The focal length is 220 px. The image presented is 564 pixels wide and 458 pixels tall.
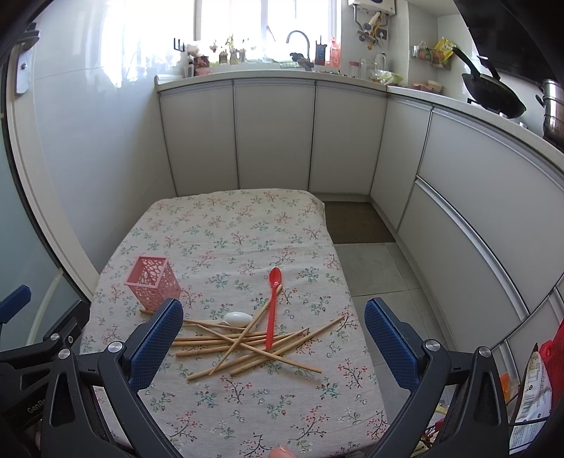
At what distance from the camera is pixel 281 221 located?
64.5cm

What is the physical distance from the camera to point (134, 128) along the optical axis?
0.703m

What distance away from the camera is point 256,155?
1.116m

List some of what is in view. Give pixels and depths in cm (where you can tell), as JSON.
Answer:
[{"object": "floral cloth", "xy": [229, 232], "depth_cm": 61.0}, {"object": "curved tap", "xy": [308, 50]}, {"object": "pale counter", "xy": [267, 75], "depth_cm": 82.6}, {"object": "black wok", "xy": [494, 93]}, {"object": "bright window", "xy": [261, 21]}]

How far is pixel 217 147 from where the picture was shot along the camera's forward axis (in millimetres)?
1073

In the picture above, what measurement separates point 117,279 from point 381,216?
1340 mm

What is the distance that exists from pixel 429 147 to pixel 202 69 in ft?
4.922

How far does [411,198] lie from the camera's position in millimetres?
835

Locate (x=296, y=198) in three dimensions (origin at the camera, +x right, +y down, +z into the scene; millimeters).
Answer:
(72, -138, 740)

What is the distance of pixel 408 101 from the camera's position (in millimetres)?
716

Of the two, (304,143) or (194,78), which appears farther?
(304,143)

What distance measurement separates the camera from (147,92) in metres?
0.735

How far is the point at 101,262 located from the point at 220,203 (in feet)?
1.591

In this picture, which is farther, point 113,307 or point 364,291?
point 364,291

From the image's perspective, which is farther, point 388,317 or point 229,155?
point 229,155

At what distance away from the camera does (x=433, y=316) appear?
0.700 metres

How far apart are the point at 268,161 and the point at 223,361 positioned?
1029 millimetres

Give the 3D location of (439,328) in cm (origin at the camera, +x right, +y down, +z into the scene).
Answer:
(68.3, 37.9, 65.3)
